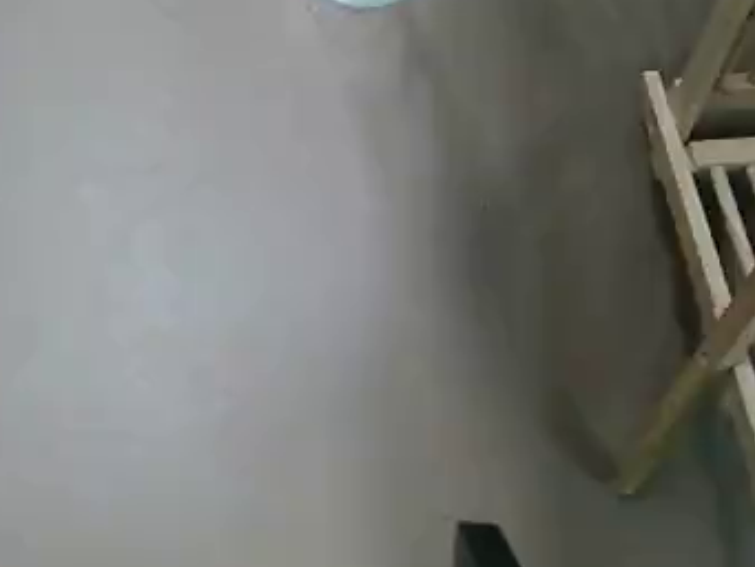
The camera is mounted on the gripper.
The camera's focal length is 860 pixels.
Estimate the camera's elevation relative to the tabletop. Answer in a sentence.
It's 58.0 cm up.
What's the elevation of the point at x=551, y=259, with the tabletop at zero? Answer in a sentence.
Its height is 0.0 cm.
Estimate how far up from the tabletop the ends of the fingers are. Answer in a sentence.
I'd estimate 44.1 cm.
